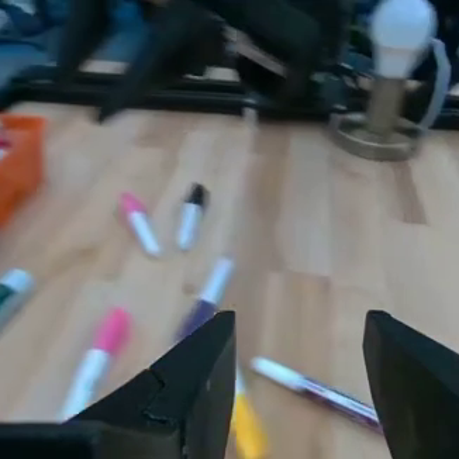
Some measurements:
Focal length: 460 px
Q1. What would it take, sideways and vertically, for the arm to point at the purple marker at column 313, row 390? A rough figure will do.
A1. 1 inch to the right and 4 inches down

Q2. How far are the gripper fingertips from the magenta-and-white marker at column 133, row 207? A rough figure will do.
A2. 12 inches

Q3. How far must you still advance to be level with the purple marker at column 313, row 390? A rough figure will do.
A3. 5 inches

